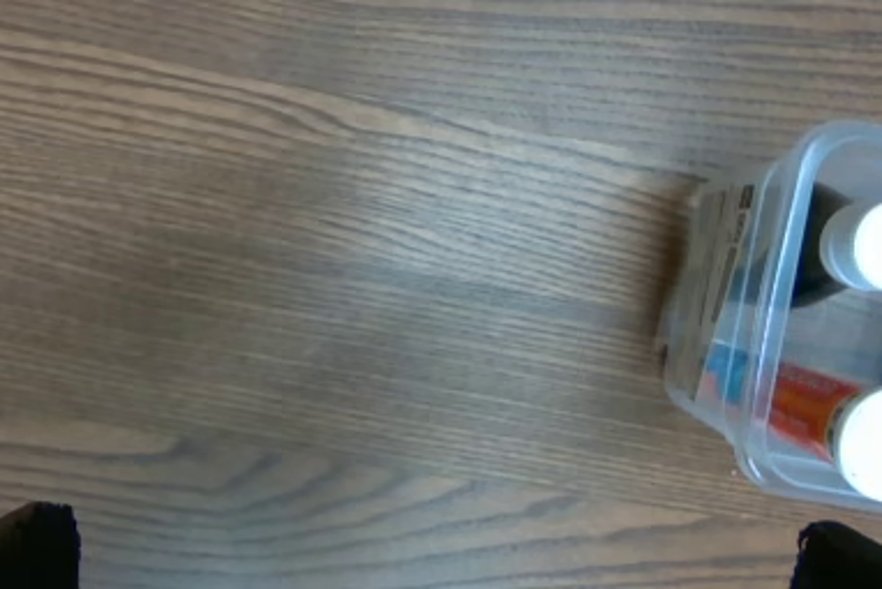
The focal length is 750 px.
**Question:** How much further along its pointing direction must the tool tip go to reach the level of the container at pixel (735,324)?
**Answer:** 7 inches along the approach axis.

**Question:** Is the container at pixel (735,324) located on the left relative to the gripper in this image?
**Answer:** no

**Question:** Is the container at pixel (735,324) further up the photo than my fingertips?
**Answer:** Yes.

